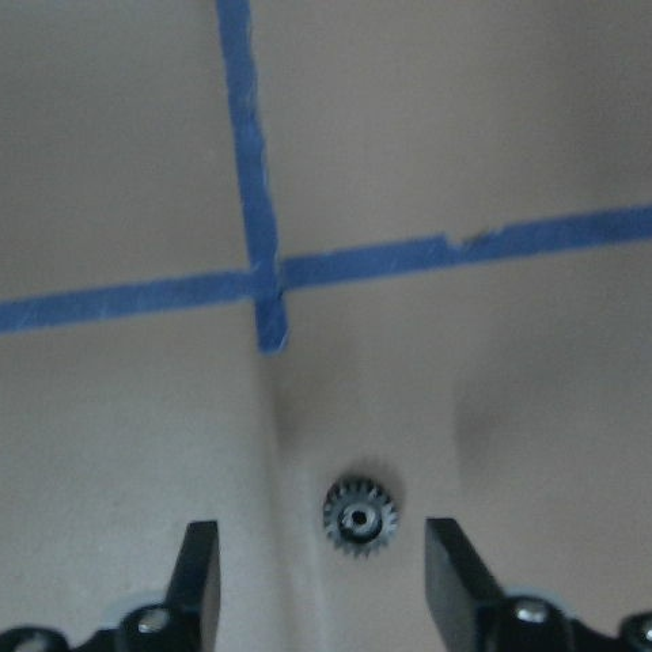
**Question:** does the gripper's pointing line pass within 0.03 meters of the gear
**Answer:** Yes.

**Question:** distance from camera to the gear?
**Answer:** 0.193 meters.

